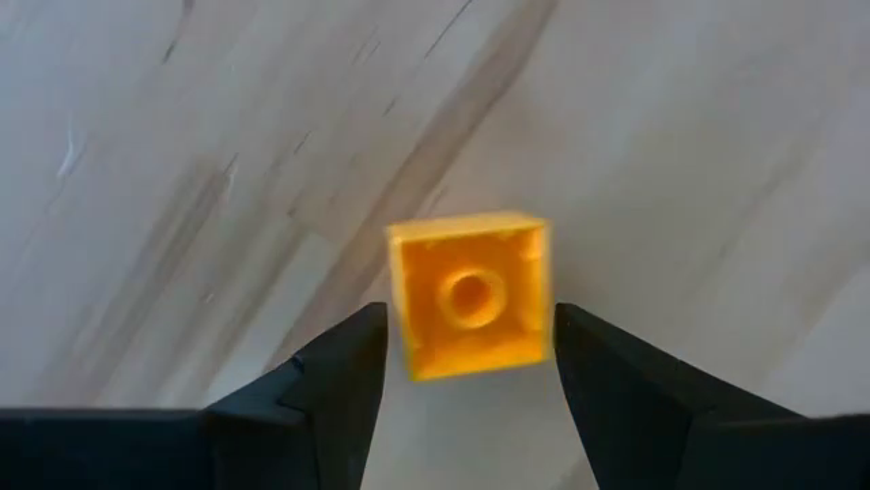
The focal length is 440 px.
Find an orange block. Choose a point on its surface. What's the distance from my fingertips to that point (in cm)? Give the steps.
Where the fingertips would meet: pixel (479, 326), depth: about 11.0 cm
Orange block: pixel (469, 260), depth: about 9.8 cm
Ahead = object depth - fingertip depth = 9.8 - 11.0 = -1.2 cm
Right of the fingertips: about -0.3 cm
Down from the fingertips: about -1.7 cm
Total distance = sqrt(ahead^2 + right^2 + down^2) = sqrt((-1.2)^2 + (-0.3)^2 + (-1.7)^2) = 2.1 cm
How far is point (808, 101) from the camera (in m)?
0.13
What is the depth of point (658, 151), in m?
0.12
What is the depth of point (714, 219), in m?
0.13
